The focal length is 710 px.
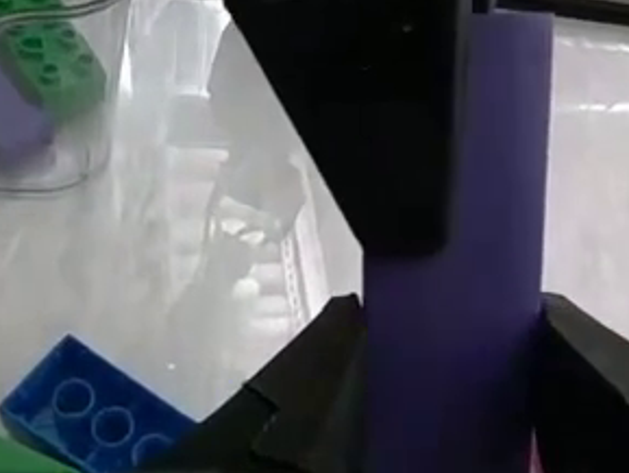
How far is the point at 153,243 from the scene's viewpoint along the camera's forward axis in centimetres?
30.3

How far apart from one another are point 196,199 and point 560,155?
0.21 metres

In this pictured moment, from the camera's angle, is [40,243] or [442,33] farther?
[40,243]

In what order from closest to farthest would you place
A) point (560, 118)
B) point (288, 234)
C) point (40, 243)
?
1. point (40, 243)
2. point (288, 234)
3. point (560, 118)

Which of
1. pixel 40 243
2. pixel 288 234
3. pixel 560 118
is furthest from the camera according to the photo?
pixel 560 118

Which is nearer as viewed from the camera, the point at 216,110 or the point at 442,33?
the point at 442,33

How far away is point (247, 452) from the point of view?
62 millimetres

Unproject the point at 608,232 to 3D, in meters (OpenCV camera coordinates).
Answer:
(0.158, -0.002, 0.368)

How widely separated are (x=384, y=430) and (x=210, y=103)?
0.28m

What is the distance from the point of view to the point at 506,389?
3.78 inches

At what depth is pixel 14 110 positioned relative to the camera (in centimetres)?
27.3

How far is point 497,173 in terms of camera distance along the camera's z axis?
0.09m

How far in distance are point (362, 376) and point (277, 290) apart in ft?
0.69

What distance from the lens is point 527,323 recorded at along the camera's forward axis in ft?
0.31

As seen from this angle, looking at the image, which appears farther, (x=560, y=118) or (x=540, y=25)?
(x=560, y=118)

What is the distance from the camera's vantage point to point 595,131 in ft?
1.34

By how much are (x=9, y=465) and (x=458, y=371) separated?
6.58 inches

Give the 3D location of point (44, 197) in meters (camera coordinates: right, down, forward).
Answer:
(-0.112, -0.017, 0.302)

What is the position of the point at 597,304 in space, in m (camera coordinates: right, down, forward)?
(0.141, 0.034, 0.340)

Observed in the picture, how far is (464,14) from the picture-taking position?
84 mm

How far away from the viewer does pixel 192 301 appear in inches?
11.51

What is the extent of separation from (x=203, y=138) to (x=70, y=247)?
0.08 meters

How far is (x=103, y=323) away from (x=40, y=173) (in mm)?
72
